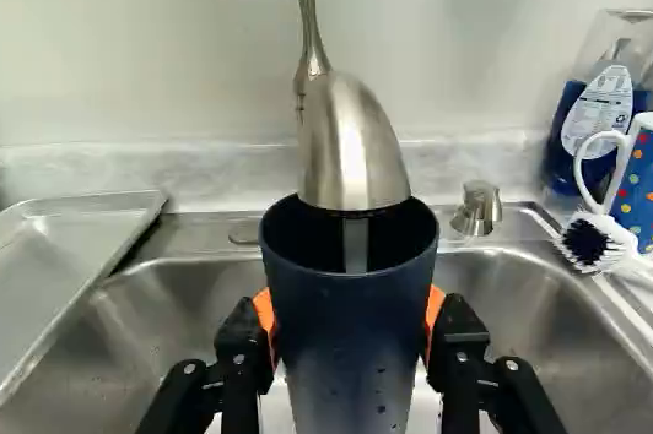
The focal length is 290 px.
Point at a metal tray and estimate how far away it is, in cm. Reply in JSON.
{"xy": [15, 276], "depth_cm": 34.6}
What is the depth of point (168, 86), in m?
0.383
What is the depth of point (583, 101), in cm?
34.4
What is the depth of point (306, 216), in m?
0.134
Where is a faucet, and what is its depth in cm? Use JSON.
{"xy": [479, 211], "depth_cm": 36.1}
